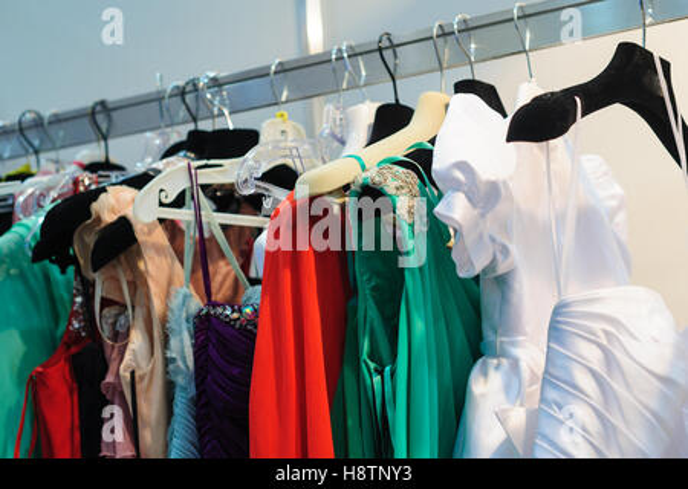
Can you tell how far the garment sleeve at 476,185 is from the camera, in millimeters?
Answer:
About 1403 mm.
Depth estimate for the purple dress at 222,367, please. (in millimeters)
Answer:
It's about 1664 mm away.
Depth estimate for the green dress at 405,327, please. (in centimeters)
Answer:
It's roughly 148.7 cm from the lens.
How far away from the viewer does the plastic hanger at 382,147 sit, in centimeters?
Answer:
About 167.5 cm from the camera.
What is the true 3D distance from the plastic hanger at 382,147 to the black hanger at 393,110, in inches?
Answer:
The distance is about 5.6 in.
